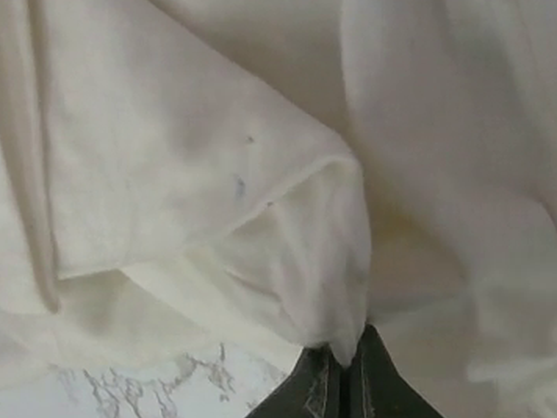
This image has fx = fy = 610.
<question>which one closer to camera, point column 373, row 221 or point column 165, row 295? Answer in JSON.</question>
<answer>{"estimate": "point column 373, row 221"}</answer>
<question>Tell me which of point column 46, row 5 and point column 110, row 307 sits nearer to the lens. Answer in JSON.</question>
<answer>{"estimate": "point column 46, row 5"}</answer>
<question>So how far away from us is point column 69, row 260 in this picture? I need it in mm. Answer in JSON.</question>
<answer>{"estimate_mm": 186}</answer>
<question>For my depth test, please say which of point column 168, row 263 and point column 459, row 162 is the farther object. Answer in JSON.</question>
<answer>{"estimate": "point column 168, row 263"}</answer>
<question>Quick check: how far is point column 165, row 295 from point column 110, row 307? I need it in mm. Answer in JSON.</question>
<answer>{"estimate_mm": 20}</answer>
